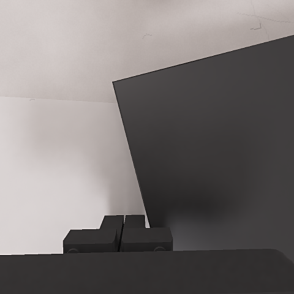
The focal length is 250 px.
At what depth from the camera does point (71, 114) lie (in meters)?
0.15

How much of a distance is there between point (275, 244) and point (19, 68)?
17.8 centimetres

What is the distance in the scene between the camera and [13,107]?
152mm

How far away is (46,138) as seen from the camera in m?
0.15

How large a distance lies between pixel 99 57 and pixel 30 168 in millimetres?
82

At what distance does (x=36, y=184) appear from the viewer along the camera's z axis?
0.16 meters

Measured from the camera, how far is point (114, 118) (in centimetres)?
15.4

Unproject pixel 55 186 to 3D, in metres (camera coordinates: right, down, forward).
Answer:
(-0.059, 0.025, 0.157)

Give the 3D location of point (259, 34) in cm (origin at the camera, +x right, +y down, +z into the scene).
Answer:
(6.9, -6.9, 15.1)

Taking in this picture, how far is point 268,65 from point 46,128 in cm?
13.0

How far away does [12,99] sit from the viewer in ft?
0.50

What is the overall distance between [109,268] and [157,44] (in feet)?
0.41

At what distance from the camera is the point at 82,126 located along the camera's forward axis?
0.15 metres

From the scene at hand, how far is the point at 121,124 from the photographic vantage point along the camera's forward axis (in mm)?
154

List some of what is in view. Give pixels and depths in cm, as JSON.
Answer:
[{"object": "box", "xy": [244, 149], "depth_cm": 12.7}]
